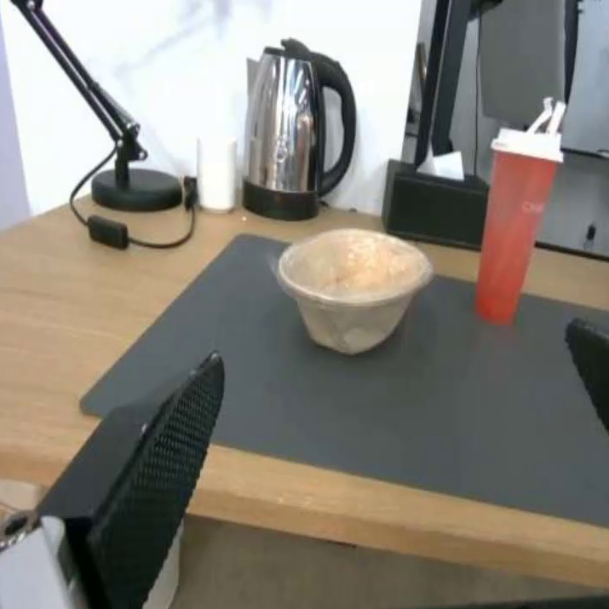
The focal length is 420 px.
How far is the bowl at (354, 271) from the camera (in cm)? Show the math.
Real size ≈ 13.6 cm
Opposite edges: (332, 231), (389, 334)
Size in the image = √((389 − 332)² + (334 − 231)²) = 118 px
Distance from the camera = focal length × real size / size in the image = 420 × 13.6 / 118 = 48.4 cm
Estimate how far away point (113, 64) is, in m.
0.852
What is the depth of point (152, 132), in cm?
89.3
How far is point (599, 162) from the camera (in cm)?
282.2
